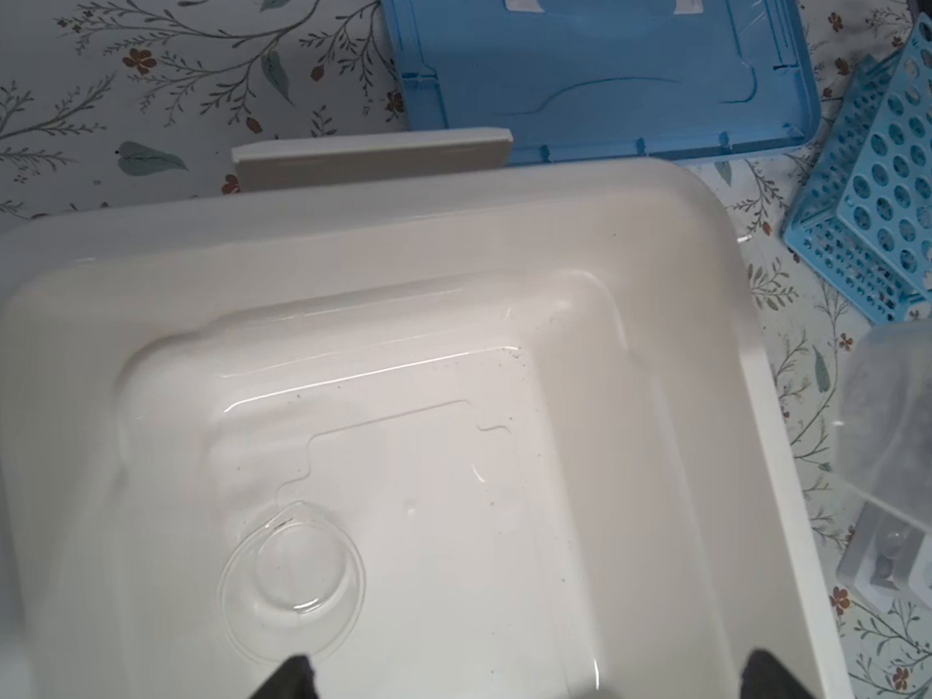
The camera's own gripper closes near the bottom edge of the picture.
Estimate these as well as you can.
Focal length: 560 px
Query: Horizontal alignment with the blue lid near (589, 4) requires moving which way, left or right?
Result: Going by the photo, right.
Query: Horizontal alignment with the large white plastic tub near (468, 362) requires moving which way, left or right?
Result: Going by the photo, left.
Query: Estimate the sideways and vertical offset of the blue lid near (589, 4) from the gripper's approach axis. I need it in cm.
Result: To center the blue lid near (589, 4) on the tool axis, the gripper moves 5.1 cm to the right and 12.7 cm up.
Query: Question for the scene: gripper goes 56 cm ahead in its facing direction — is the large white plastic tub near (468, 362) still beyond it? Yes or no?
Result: No.
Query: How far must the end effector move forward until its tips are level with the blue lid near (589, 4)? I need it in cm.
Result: Roughly 41.0 cm ahead of the tips.
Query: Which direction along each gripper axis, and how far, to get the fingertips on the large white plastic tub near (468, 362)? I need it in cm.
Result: You'd move 3.2 cm to the left, 6.4 cm down and 24.9 cm forward.
